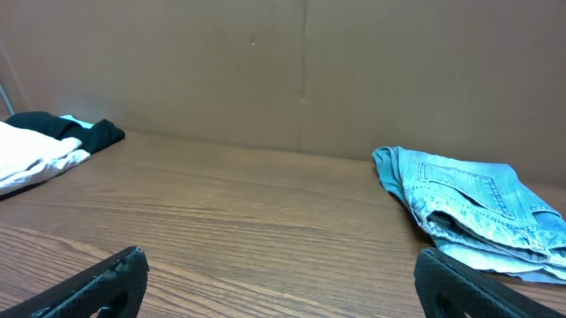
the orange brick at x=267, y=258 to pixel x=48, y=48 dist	Orange brick not found
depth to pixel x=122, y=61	65.9 centimetres
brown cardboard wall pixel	x=283, y=71
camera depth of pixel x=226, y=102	63.8 centimetres
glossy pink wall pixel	Not in frame
